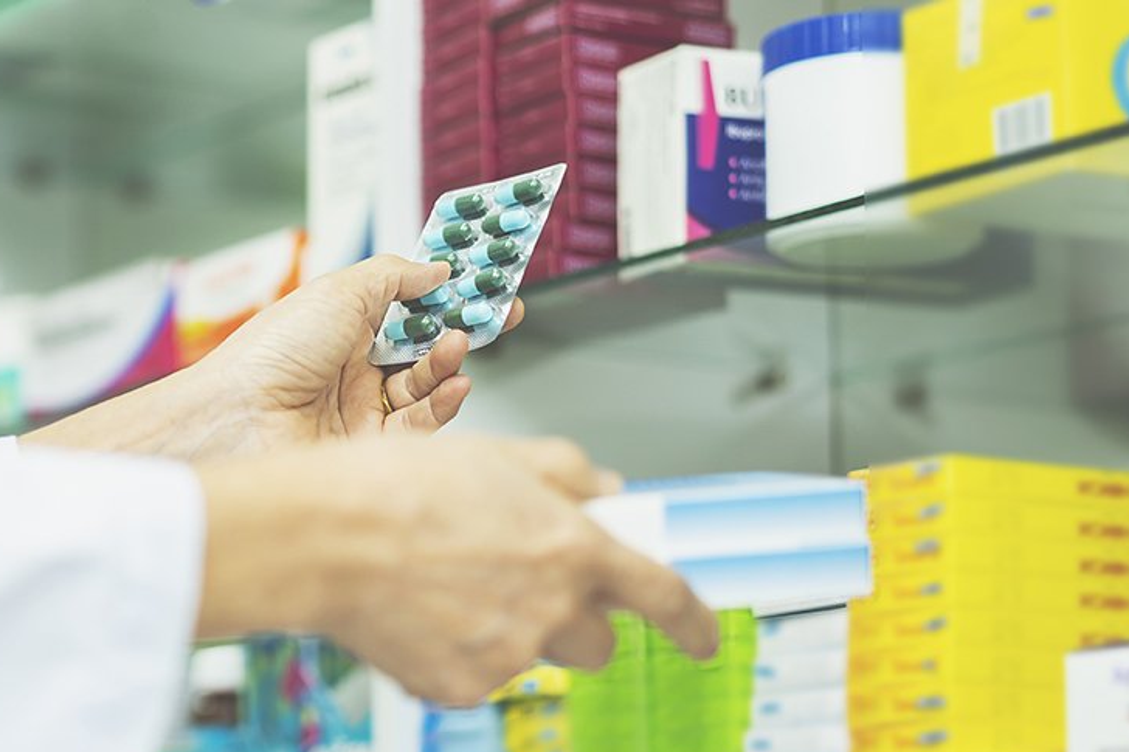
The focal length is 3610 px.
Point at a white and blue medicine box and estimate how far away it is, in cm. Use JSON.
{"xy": [749, 535], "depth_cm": 122.2}
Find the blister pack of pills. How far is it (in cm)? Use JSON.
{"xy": [472, 264], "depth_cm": 123.0}
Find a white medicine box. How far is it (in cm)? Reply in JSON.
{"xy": [340, 151], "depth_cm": 173.3}
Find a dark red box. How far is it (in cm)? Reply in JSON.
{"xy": [571, 51], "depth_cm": 150.5}
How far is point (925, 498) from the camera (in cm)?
147.6
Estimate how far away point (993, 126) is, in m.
1.41
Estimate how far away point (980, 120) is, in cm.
141.1
